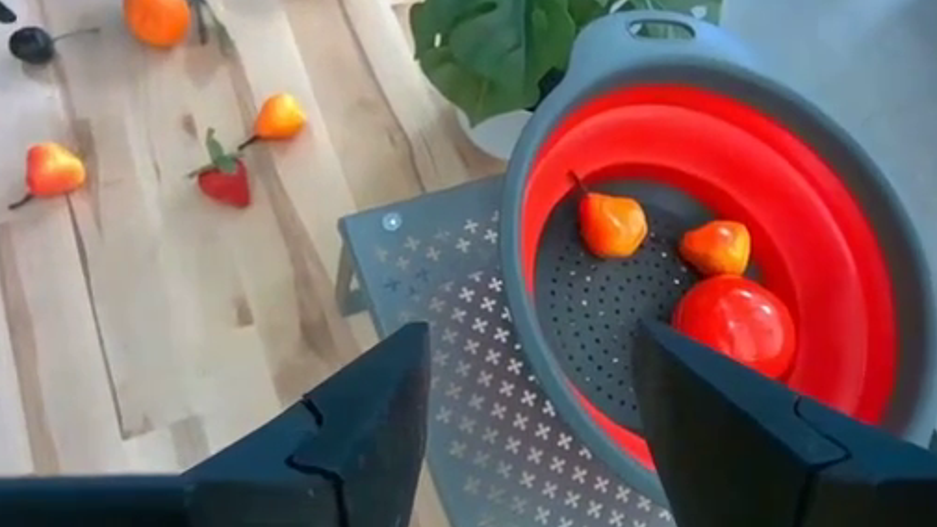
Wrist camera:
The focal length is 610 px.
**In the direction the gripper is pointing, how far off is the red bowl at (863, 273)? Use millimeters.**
The forward distance from the fingertips along the tool axis to the red bowl at (863, 273) is 166 mm.

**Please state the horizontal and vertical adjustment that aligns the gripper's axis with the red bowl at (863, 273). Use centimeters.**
The alignment correction needed for the red bowl at (863, 273) in the tool frame is 16.6 cm right and 5.4 cm down.

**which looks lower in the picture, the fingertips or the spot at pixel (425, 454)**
The spot at pixel (425, 454) is lower in the picture.

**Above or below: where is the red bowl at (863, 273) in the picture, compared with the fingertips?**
The red bowl at (863, 273) appears above the fingertips in the picture.

